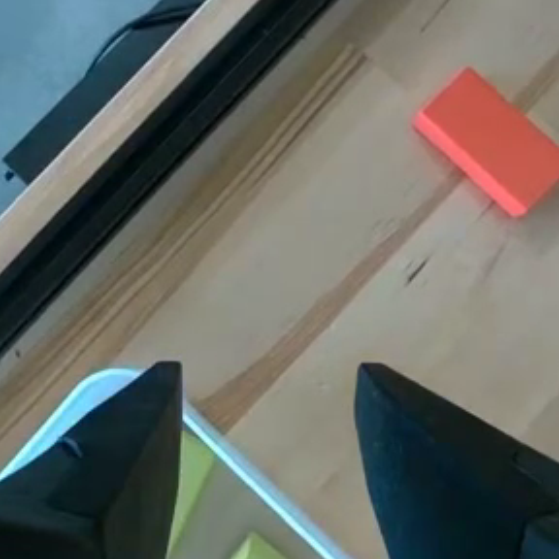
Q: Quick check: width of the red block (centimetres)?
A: approx. 3.2cm
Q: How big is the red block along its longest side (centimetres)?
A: approx. 6.0cm
